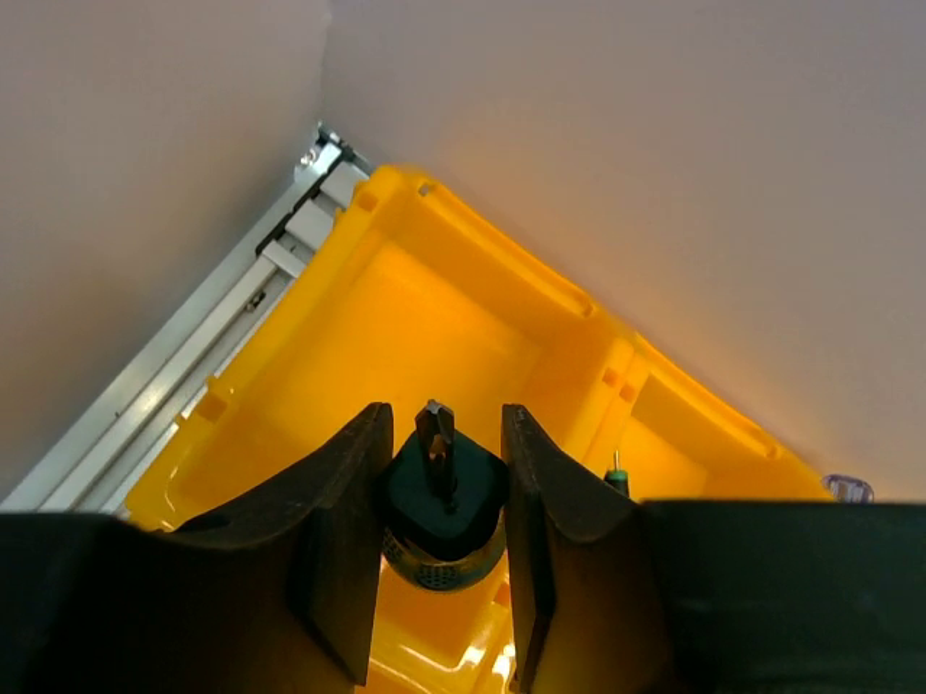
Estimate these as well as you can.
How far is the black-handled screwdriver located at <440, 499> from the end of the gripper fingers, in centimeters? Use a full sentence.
From the end effector fingertips to the black-handled screwdriver located at <440, 499> it is 3.1 centimeters.
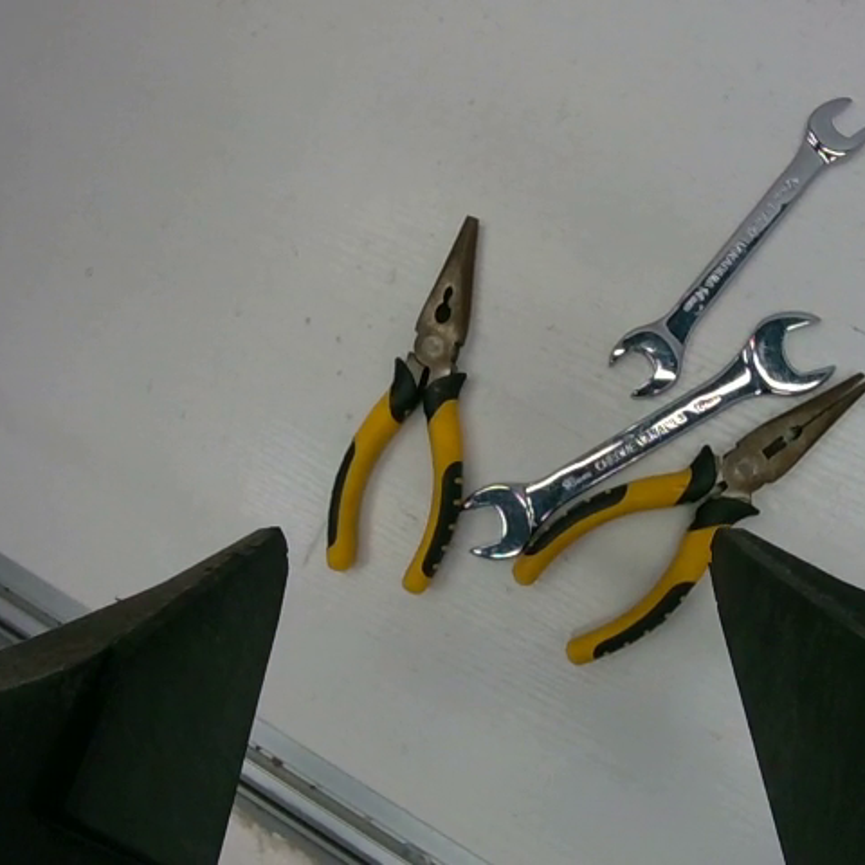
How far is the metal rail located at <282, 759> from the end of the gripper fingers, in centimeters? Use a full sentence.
From the end effector fingertips to the metal rail located at <282, 759> it is 23.5 centimeters.
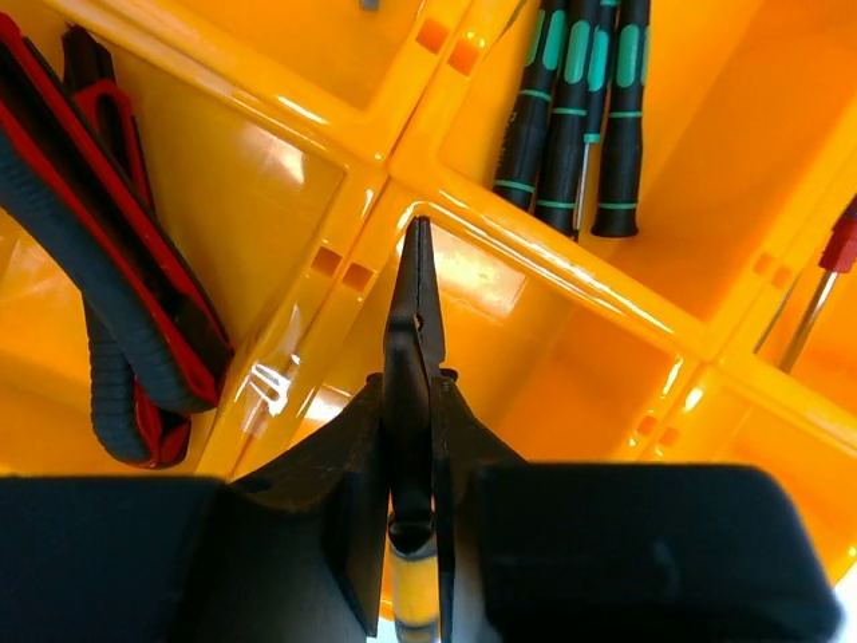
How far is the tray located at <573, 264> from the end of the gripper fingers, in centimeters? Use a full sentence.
From the end effector fingertips to the tray located at <573, 264> it is 5.8 centimeters.
